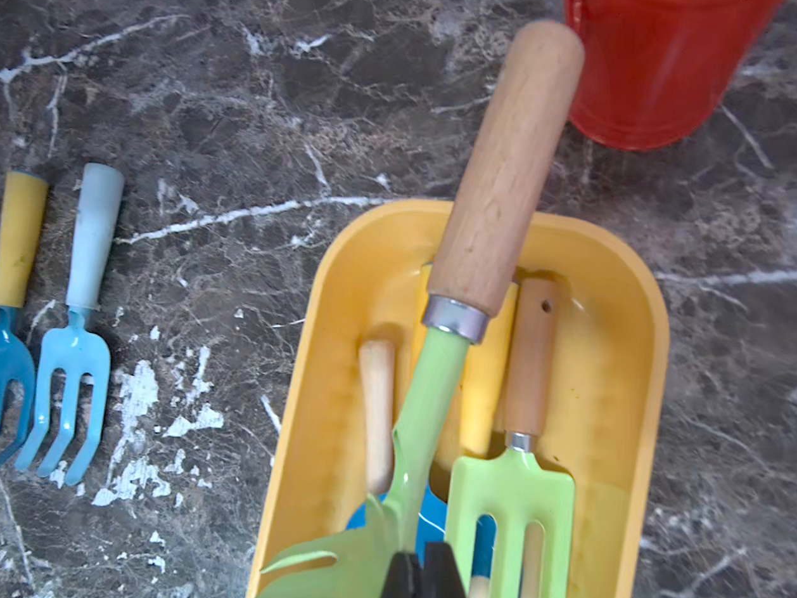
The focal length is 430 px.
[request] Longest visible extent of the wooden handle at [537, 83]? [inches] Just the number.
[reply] 3
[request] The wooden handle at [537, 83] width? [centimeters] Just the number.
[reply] 2
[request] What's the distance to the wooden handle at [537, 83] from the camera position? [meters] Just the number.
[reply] 0.12
